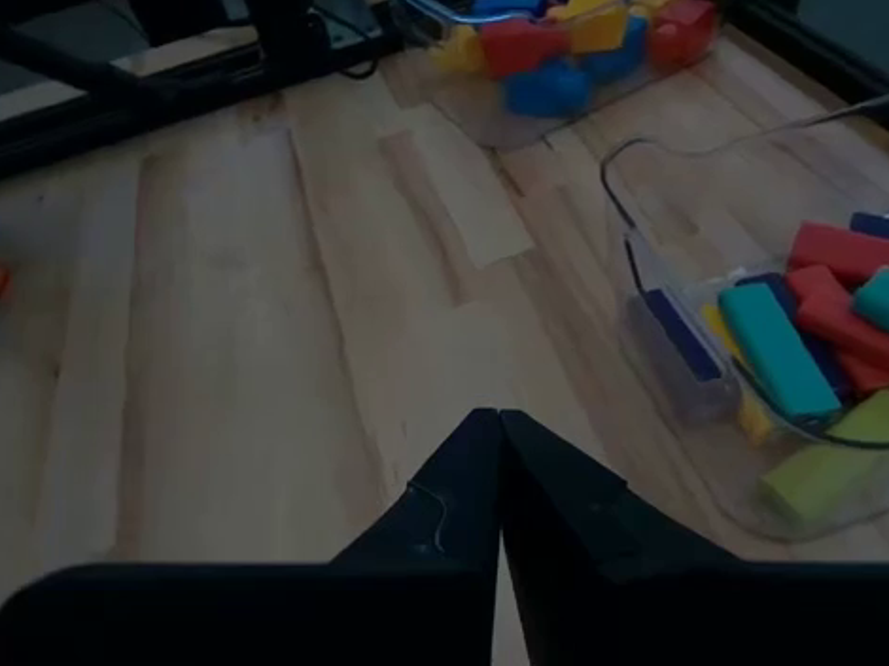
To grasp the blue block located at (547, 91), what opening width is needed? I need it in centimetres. Around 3.8 centimetres across.
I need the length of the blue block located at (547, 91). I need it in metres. 0.067 metres or so.
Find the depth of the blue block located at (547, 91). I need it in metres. The camera is 0.469 metres from the blue block located at (547, 91).
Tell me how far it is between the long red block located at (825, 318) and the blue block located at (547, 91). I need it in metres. Roughly 0.273 metres.
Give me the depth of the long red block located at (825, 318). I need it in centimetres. That's 28.9 centimetres.
